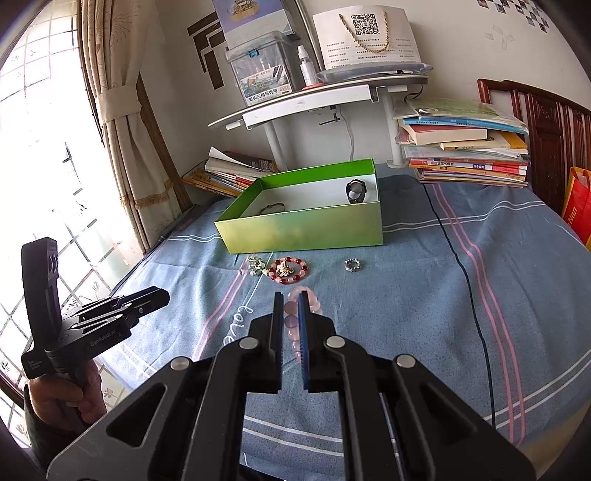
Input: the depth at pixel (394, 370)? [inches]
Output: Roughly 2.4in
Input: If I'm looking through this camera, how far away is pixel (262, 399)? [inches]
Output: Roughly 7.2in
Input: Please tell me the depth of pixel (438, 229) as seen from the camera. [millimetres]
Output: Roughly 307mm
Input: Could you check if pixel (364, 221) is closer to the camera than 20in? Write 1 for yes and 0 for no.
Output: 1
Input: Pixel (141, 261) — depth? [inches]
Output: Roughly 20.5in
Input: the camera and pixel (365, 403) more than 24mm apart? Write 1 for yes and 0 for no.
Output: 1
